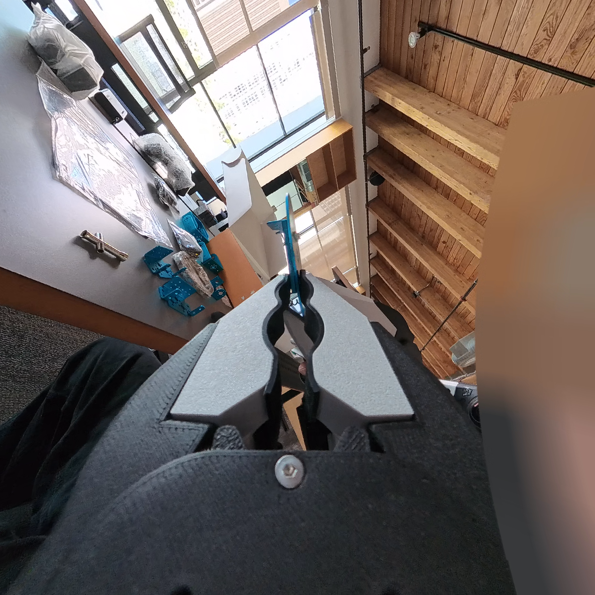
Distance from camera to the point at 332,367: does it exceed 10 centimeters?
No

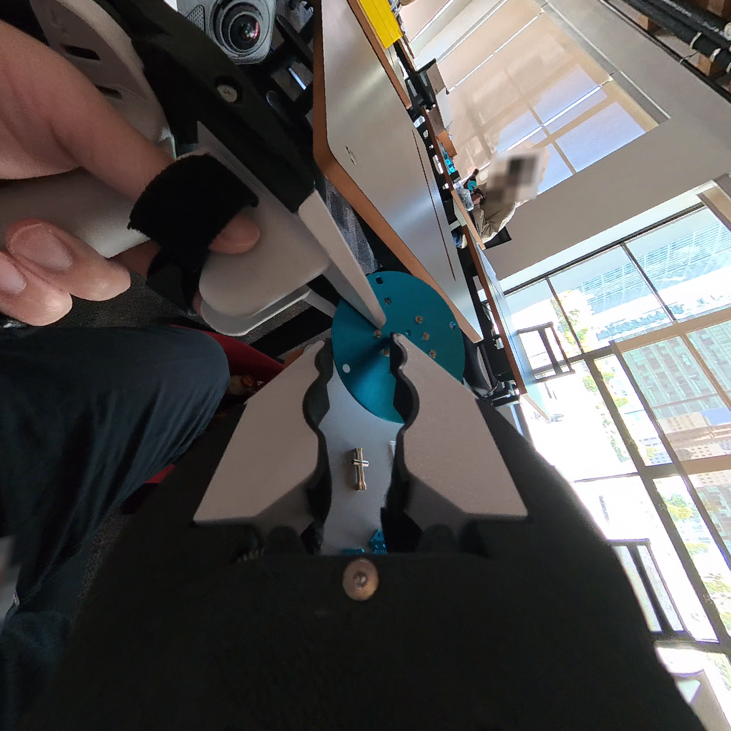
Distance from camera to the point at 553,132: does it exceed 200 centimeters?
Yes

